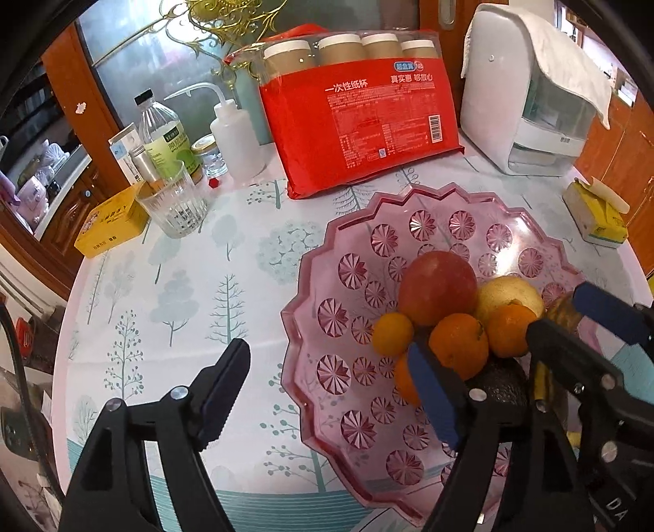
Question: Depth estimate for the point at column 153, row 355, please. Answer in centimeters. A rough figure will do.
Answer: 23cm.

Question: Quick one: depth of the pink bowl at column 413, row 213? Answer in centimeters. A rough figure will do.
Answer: 22cm.

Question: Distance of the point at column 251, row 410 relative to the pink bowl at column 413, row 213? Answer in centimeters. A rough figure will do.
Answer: 23cm.

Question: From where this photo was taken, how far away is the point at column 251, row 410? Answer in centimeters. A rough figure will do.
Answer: 19cm.

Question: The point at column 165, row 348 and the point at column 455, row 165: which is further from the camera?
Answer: The point at column 455, row 165.

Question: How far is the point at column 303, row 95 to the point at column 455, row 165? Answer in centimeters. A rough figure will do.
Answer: 26cm.

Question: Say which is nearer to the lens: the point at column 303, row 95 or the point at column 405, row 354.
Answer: The point at column 405, row 354.

